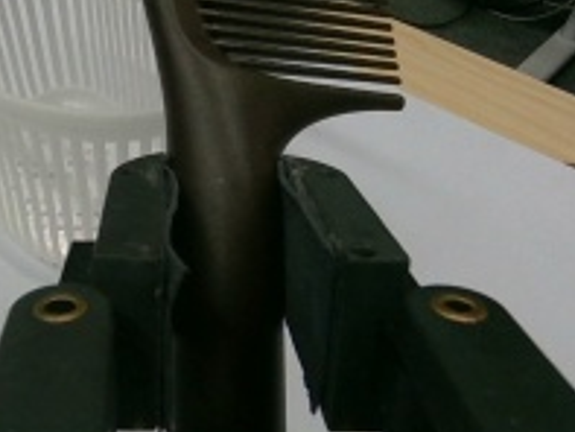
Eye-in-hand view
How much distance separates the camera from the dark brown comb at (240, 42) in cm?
9
